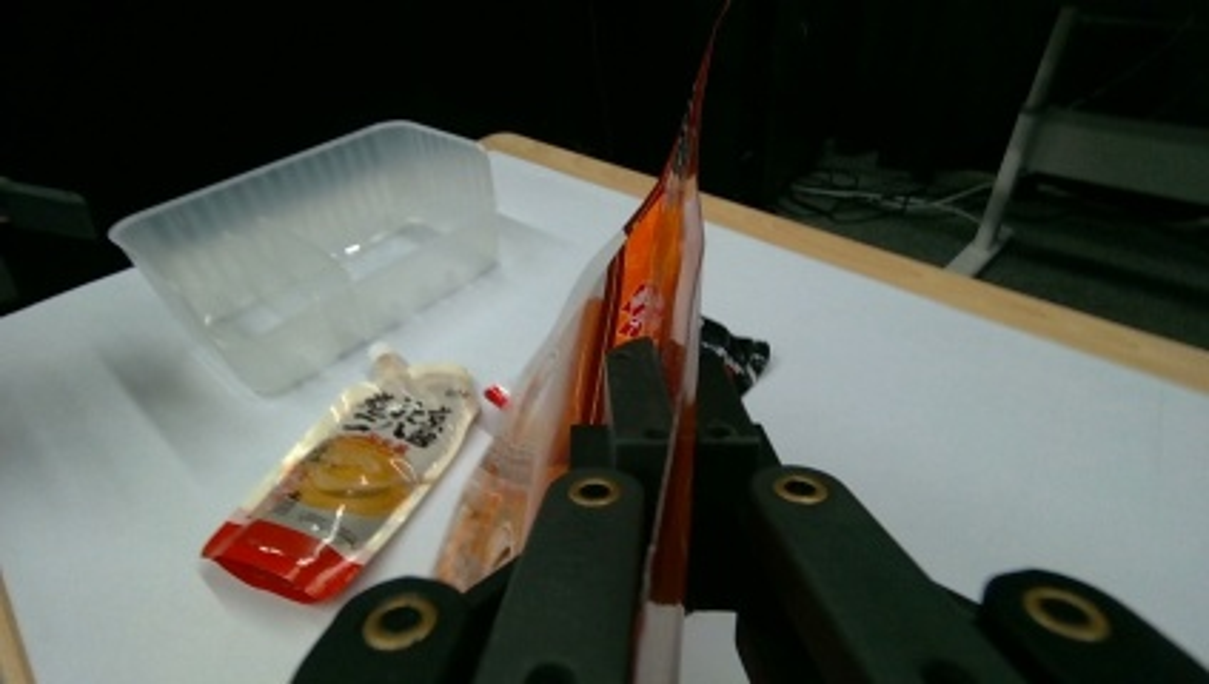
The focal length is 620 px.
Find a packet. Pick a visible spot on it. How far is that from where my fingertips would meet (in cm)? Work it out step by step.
Where the fingertips would meet: at (652, 378), depth: about 11.2 cm
Packet: at (295, 542), depth: about 28.8 cm
Ahead = object depth - fingertip depth = 28.8 - 11.2 = 17.6 cm
Right of the fingertips: about -15.3 cm
Down from the fingertips: about 8.7 cm
Straight-line distance = sqrt(ahead^2 + right^2 + down^2) = sqrt(17.6^2 + (-15.3)^2 + 8.7^2) = 24.9 cm
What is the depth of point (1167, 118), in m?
1.471
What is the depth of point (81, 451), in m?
0.376
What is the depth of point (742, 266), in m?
0.487
